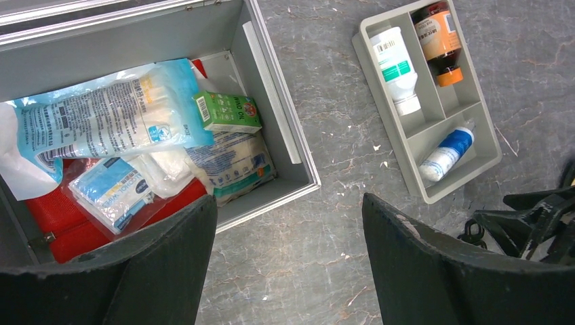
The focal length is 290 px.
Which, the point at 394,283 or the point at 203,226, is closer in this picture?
the point at 394,283

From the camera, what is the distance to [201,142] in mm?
265

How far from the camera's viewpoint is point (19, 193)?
0.216 meters

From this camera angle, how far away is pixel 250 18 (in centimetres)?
21.8

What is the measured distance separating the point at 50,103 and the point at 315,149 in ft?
0.847

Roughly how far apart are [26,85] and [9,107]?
34mm

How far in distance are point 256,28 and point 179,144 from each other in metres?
0.118

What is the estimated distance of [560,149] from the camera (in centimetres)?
48.4

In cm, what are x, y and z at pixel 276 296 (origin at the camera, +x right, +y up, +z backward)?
(-1.8, -15.5, -33.8)

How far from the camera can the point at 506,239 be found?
0.345 meters

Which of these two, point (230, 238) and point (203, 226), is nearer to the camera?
point (203, 226)

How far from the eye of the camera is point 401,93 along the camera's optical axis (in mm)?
345

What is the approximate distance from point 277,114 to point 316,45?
169 mm

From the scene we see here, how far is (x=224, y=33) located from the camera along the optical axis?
0.268 metres

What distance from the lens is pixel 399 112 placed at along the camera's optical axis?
14.08 inches

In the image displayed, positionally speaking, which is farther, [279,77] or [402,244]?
[279,77]

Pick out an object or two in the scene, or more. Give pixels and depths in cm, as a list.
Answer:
- shallow grey divided tray (483,136): 40.4 cm

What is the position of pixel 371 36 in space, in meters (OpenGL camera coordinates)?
(0.097, 0.155, -0.354)
